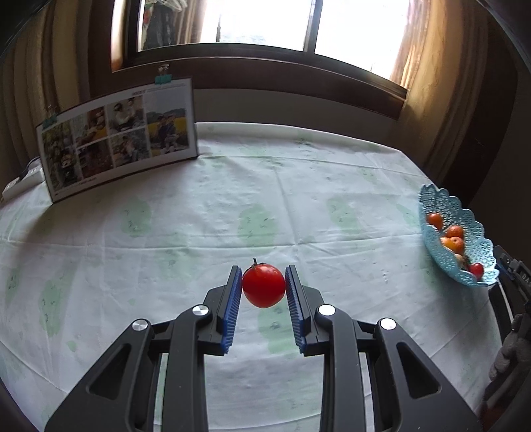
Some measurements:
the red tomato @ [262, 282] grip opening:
3 cm
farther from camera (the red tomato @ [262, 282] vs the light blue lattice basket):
The light blue lattice basket
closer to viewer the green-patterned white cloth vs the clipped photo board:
The green-patterned white cloth
